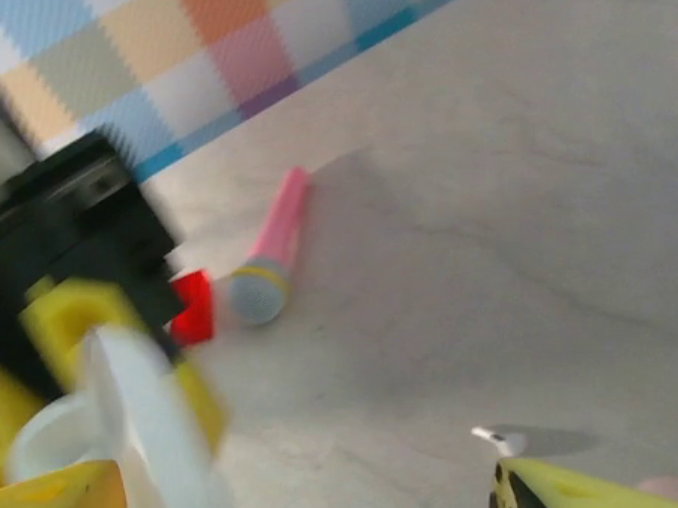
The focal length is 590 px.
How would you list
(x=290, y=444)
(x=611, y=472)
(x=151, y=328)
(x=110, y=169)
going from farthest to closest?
(x=290, y=444), (x=611, y=472), (x=110, y=169), (x=151, y=328)

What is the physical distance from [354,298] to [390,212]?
0.094 metres

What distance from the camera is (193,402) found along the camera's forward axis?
0.136 meters

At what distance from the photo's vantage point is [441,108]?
60.4cm

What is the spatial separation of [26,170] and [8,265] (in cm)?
2.8

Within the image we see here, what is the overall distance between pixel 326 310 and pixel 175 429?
0.390 meters

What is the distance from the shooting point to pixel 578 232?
464 mm

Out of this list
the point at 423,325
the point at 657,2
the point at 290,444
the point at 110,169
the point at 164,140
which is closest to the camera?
the point at 110,169

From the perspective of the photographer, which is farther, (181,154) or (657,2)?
(181,154)

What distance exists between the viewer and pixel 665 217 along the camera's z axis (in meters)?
0.450

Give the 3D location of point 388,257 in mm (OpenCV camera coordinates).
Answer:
(41, 3, 502)

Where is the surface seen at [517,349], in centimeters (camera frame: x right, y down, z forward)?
(12.3, 6.6, 41.7)

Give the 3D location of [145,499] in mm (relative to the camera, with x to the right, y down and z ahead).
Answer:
(-33, 41, 96)

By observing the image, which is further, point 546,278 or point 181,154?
point 181,154

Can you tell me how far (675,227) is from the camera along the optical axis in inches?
17.39

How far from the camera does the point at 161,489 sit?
88mm

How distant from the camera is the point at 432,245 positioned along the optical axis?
497 millimetres

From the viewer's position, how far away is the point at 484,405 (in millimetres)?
398

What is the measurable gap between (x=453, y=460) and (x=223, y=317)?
0.765ft

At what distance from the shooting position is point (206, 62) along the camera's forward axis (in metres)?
0.696

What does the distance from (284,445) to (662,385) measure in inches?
9.79

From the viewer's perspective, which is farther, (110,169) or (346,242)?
(346,242)

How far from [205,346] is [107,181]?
0.357m
